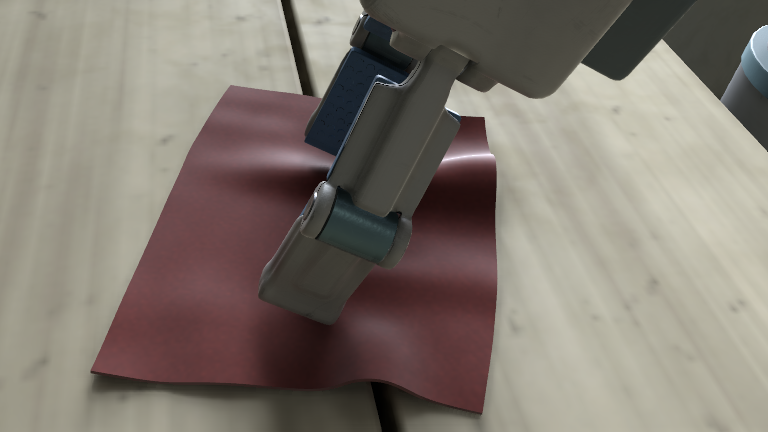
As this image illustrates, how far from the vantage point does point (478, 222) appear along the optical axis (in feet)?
0.809

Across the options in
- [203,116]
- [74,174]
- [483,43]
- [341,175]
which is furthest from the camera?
[203,116]

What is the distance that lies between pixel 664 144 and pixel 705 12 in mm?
1499

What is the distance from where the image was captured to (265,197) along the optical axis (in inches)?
9.77

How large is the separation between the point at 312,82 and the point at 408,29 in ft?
0.542

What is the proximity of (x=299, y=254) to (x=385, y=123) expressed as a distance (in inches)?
1.81

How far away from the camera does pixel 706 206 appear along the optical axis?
0.269 metres

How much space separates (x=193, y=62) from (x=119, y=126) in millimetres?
53

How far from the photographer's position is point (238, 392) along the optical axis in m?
0.193

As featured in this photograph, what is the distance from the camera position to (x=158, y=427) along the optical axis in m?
0.184

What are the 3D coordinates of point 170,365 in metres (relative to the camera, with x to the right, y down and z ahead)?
(-0.062, 0.043, 0.195)

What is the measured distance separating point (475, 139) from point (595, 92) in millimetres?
77

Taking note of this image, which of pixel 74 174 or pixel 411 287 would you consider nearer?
pixel 411 287

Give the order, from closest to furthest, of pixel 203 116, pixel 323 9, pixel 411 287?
pixel 411 287 → pixel 203 116 → pixel 323 9

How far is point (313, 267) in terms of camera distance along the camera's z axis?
184mm

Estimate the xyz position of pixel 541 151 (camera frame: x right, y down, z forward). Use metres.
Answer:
(0.067, -0.027, 0.284)

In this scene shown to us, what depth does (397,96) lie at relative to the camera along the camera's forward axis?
16.2 cm

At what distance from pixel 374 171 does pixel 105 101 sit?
0.549 ft

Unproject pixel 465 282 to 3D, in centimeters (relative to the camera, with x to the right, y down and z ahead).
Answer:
(2.7, 2.2, 22.5)

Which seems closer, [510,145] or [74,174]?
[74,174]

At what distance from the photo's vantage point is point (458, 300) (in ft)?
0.726

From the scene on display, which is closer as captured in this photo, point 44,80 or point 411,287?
point 411,287

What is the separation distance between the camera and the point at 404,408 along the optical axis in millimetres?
194
